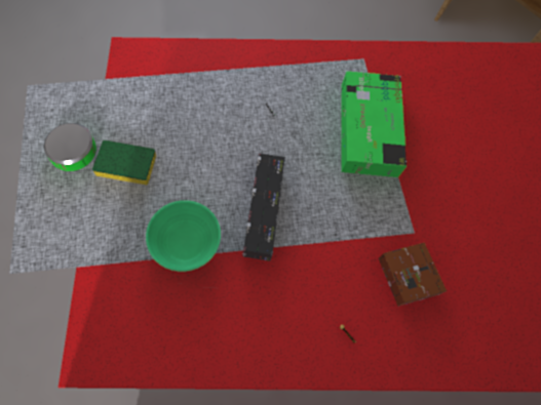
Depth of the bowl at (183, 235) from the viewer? 752 millimetres.
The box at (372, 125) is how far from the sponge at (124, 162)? 442 millimetres.
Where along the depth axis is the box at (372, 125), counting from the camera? 824 millimetres.
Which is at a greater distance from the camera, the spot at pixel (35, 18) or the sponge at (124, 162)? The spot at pixel (35, 18).
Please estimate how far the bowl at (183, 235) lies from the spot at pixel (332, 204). 263 millimetres.
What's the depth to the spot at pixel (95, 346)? 674 millimetres.
